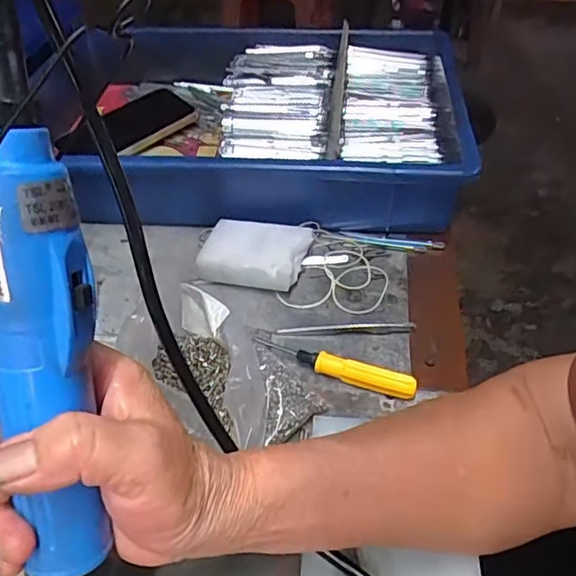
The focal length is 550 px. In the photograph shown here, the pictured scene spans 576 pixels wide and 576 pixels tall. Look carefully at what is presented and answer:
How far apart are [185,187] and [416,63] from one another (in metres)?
0.292

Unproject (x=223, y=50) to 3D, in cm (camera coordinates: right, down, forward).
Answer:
(-7.1, -25.9, 60.3)

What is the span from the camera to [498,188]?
4.315 ft

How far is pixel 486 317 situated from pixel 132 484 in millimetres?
1133

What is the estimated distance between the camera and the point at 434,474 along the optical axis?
0.260 m

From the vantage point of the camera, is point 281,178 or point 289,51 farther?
point 289,51

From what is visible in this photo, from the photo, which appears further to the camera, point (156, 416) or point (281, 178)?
point (281, 178)

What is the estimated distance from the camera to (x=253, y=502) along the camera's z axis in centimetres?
23.0

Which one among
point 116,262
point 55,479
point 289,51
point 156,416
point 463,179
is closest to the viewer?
point 55,479

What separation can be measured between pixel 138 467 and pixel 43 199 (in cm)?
9.4

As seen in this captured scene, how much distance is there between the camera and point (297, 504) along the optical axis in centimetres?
23.9

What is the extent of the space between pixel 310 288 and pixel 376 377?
10.4 centimetres

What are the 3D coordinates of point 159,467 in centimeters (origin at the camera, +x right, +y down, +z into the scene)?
(-4.5, 6.3, 19.4)

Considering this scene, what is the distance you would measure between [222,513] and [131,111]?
491 mm

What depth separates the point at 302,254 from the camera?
45.2cm

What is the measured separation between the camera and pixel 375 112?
0.523 m

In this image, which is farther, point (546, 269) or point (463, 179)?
point (546, 269)

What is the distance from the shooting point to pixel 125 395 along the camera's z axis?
21.4 cm

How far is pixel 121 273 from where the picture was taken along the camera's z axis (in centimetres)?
46.1

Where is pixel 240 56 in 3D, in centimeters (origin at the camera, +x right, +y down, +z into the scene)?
(-5.2, -25.2, 60.0)

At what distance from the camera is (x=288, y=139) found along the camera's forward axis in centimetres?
51.3

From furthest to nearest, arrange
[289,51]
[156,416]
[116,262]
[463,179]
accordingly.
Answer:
[289,51] → [116,262] → [463,179] → [156,416]

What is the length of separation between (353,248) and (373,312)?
0.071m
